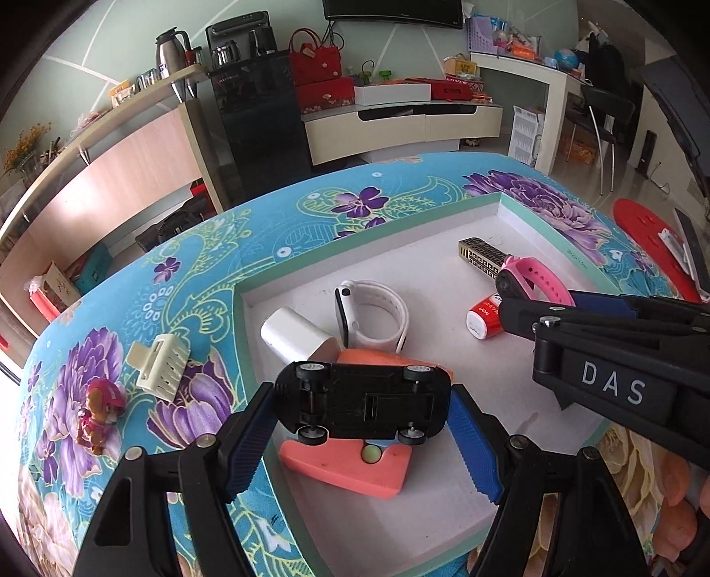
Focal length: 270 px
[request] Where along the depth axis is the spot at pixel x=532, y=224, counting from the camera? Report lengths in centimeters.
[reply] Roughly 23.3cm
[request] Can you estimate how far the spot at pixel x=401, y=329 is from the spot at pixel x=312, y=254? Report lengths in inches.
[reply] Roughly 4.0in
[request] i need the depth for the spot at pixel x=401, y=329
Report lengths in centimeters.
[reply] Roughly 17.4cm
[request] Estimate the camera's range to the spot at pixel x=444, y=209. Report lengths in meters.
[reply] Roughly 0.244m
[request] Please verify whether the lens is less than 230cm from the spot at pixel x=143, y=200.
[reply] Yep
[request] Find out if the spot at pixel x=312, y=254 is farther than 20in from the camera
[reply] Nope
